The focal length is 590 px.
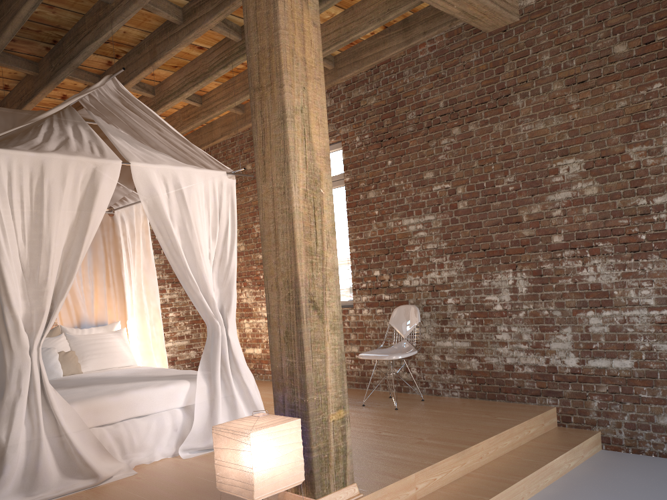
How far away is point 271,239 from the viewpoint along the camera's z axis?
3.09 metres

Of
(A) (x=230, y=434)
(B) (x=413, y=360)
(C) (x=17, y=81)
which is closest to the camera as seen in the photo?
(A) (x=230, y=434)

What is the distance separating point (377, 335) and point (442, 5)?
313 centimetres

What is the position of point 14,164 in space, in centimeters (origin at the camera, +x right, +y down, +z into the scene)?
(-191, -50, 370)

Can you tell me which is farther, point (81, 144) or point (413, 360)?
point (413, 360)

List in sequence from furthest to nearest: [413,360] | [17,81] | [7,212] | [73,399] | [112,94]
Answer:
1. [17,81]
2. [413,360]
3. [112,94]
4. [73,399]
5. [7,212]

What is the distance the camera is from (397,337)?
18.5 feet

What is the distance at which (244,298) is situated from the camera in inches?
303

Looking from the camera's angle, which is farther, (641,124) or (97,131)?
(97,131)

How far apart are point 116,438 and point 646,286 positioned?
390 cm

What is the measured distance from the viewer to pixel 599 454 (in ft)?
14.1

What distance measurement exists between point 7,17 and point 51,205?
1.83m

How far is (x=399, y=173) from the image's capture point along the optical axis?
230 inches

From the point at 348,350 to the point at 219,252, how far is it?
88.7 inches

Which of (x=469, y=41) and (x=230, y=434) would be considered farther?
(x=469, y=41)

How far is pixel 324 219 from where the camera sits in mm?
3094

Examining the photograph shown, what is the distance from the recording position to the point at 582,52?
179 inches

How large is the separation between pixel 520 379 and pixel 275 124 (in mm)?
3163

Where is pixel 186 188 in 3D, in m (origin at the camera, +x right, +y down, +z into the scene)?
(-1.08, -0.45, 4.48)

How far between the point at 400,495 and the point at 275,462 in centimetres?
91

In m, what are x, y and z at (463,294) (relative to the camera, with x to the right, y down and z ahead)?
(1.18, 0.41, 5.31)

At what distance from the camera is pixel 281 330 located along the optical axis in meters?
3.04

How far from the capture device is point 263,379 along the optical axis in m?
7.45
